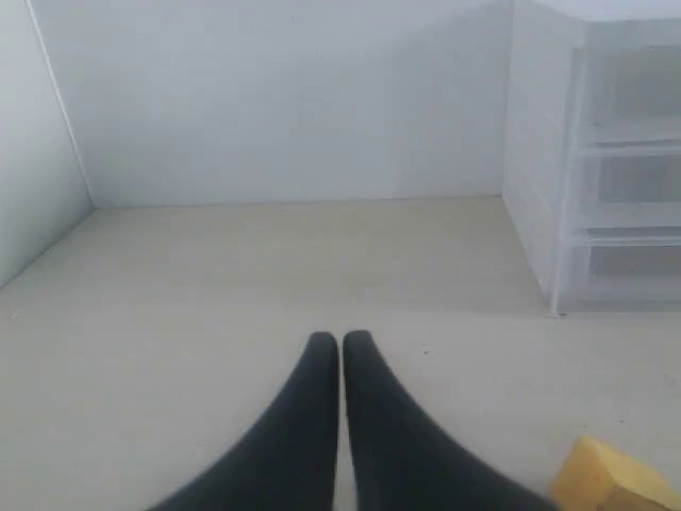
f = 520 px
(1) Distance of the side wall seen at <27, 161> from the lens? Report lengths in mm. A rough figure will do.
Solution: 607
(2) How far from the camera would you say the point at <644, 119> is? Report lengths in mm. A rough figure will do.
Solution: 380
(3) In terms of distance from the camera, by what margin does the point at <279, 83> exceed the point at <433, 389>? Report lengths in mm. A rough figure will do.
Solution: 252
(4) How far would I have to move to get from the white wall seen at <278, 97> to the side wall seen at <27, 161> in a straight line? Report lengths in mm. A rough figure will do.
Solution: 297
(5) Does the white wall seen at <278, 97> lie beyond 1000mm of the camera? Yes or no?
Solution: no
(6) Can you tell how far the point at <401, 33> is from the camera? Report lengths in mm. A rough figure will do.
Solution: 582
